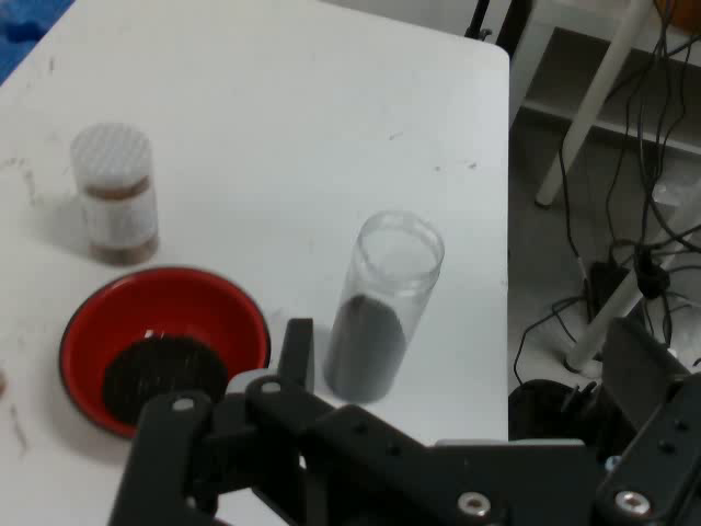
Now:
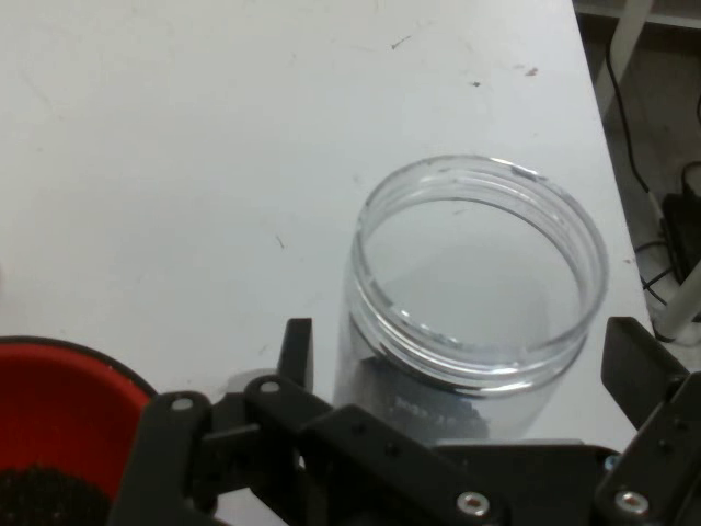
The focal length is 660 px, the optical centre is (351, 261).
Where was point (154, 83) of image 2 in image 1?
[244, 142]
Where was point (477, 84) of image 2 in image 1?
[437, 169]
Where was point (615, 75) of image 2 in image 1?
[564, 166]
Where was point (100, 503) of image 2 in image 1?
[212, 354]
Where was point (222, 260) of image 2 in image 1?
[277, 249]
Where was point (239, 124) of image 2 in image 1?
[292, 173]
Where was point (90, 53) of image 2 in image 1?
[206, 117]
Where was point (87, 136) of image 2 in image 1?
[204, 169]
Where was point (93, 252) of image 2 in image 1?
[207, 235]
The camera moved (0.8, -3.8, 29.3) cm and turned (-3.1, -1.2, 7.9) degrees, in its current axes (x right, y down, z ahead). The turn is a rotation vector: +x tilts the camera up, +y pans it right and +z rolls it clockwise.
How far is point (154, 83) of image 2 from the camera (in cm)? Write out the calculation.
Match in image 1: (244, 142)
Lens distortion: small
Without the rotation = (244, 142) rotated by (3.1, 1.2, -7.9) degrees = (239, 120)
Parallax in x = 239 − 154 = 85 px
Pixels from centre = 239 − 351 = -112 px
Depth = (focal length × move right − pixels from centre × move ahead) ÷ parallax = (660 × 0.8 − (-112) × 29.3) ÷ 85 = (528 − (-3281.6)) ÷ 85 = 3809.6 ÷ 85 = 44.8 cm
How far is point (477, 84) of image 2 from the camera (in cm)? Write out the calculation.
Match in image 1: (437, 169)
Lens distortion: small
Without the rotation = (437, 169) rotated by (3.1, 1.2, -7.9) degrees = (436, 120)
Parallax in x = 436 − 477 = -41 px
Pixels from centre = 436 − 351 = 85 px
Depth = (focal length × move right − pixels from centre × move ahead) ÷ parallax = (660 × 0.8 − 85 × 29.3) ÷ (-41) = (528 − 2490.5) ÷ (-41) = -1962.5 ÷ (-41) = 47.9 cm
